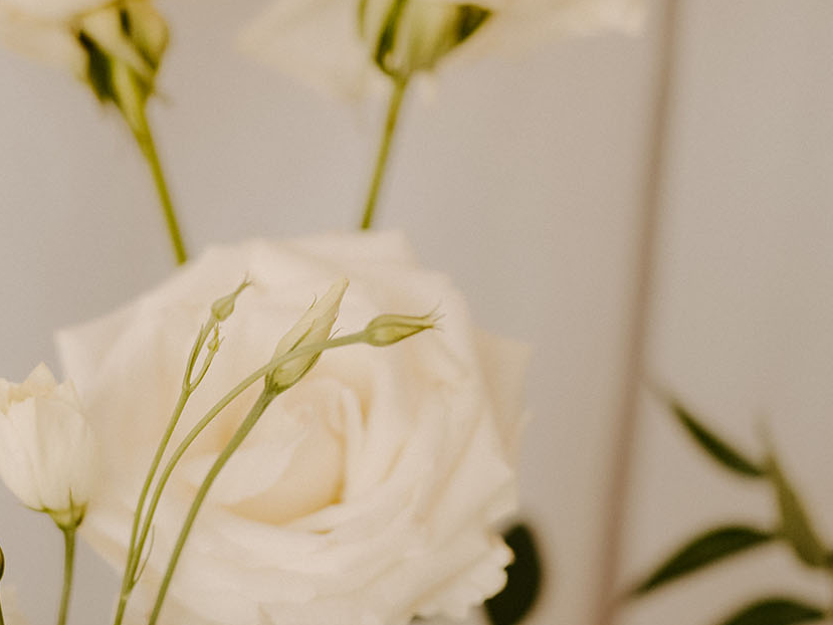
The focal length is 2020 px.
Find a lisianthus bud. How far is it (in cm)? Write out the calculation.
Pixel: (40, 443)
Edge pixels: (2, 378), (76, 524)
Span in the image = sqrt((76 - 2)**2 + (524 - 378)**2) = 164 px
True span ~ 3.5 cm
Depth = focal length * true span / span in the image = 2020 * 3.5 / 164 = 43.1 cm
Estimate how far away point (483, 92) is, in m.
0.72
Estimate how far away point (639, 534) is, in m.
0.83
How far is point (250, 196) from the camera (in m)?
0.72
